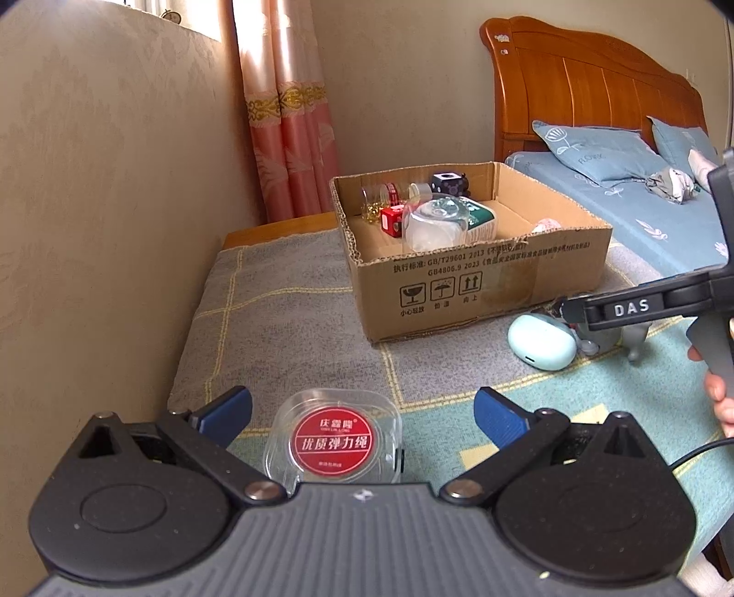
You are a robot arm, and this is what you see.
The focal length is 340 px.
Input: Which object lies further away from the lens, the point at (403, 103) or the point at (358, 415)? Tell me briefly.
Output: Looks like the point at (403, 103).
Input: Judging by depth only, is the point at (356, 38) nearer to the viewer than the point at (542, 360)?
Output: nope
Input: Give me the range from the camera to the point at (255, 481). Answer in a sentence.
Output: The point at (255, 481) sits about 2.4 in away.
